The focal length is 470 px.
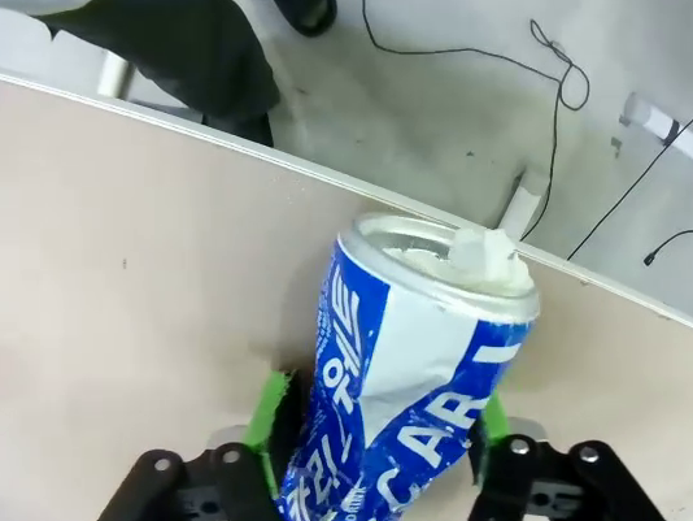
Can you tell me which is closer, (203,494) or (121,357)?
(203,494)

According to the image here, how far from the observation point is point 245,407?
16.4 cm

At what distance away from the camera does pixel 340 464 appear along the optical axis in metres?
0.111

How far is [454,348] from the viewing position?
0.095 meters

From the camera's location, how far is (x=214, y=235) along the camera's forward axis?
14.1cm

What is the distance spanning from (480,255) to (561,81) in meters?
1.001

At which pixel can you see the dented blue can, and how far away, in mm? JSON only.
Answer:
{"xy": [405, 393], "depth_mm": 98}

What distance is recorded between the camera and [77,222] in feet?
0.464

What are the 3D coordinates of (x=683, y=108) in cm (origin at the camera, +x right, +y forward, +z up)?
(83.3, 90.7, 38.1)

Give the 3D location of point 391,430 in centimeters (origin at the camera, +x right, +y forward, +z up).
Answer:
(1.0, 10.2, -3.9)

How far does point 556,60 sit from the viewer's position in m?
0.897

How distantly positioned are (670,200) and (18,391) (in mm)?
1305

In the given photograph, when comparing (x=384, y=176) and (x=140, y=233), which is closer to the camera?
(x=140, y=233)

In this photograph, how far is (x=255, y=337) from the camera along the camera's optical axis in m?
0.153

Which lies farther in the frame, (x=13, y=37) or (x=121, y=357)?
(x=13, y=37)

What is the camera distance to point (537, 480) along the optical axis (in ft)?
0.303

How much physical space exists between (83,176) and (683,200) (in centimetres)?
130.3

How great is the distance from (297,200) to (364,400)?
6.3cm
